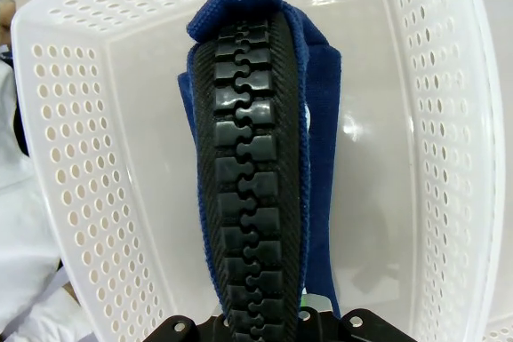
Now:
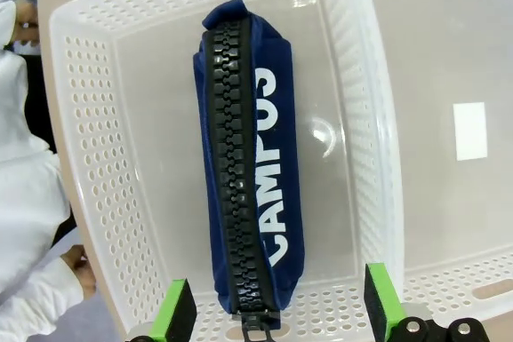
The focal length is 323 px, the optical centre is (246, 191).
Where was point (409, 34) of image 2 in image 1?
[494, 44]
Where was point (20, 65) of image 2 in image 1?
[5, 74]
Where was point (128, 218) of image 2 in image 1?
[135, 279]
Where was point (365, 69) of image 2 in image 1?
[472, 105]
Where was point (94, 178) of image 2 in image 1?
[87, 240]
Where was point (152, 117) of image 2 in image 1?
[161, 148]
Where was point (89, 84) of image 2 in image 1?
[72, 110]
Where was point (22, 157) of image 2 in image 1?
[12, 184]
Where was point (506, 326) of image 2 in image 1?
out of view
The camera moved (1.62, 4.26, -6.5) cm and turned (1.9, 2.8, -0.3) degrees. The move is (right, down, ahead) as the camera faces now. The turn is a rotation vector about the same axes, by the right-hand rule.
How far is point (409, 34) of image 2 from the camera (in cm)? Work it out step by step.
Same point in image 1: (494, 44)
Lens distortion: too large to triangulate
Estimated depth ≈ 22.2 cm
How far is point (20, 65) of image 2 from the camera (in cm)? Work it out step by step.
Same point in image 1: (5, 74)
Lens distortion: too large to triangulate
Estimated depth ≈ 34.4 cm
